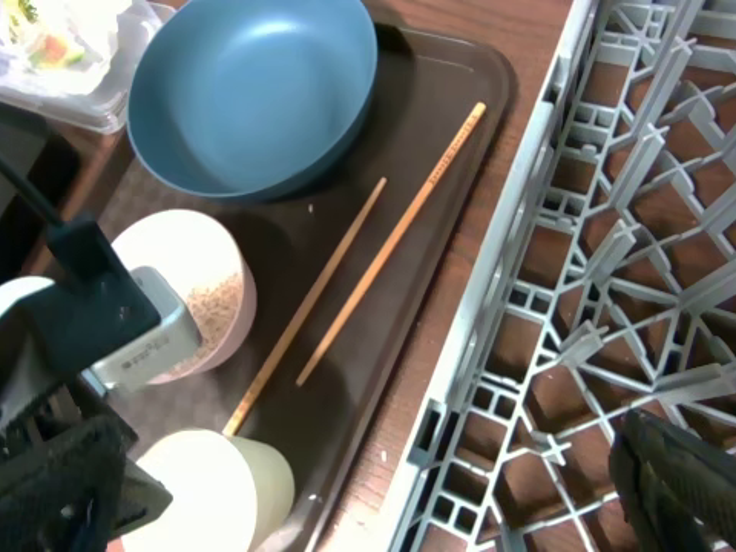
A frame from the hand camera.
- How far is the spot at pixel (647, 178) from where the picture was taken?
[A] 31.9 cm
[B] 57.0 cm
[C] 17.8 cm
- A
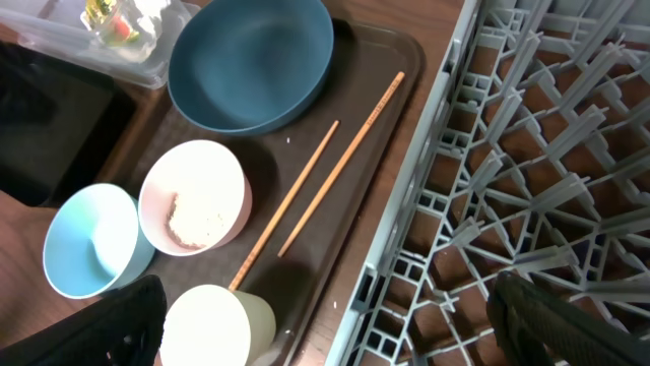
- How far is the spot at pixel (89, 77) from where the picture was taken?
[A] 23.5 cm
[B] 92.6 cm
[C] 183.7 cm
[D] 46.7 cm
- D
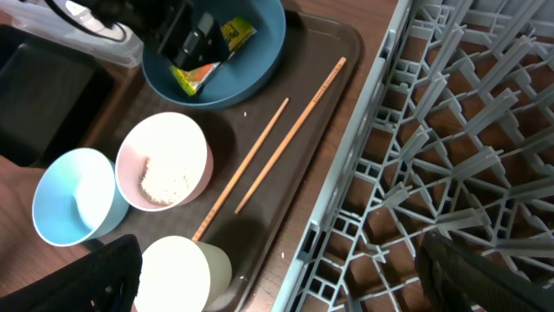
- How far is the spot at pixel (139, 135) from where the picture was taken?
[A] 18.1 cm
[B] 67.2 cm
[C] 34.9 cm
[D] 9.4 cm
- C
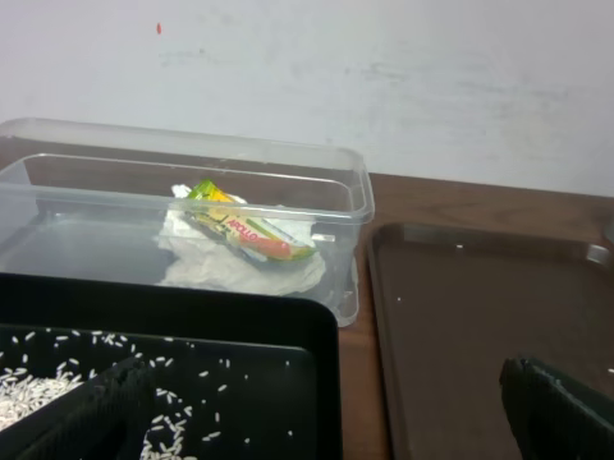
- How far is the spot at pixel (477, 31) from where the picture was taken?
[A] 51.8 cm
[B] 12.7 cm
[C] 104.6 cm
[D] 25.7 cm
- A
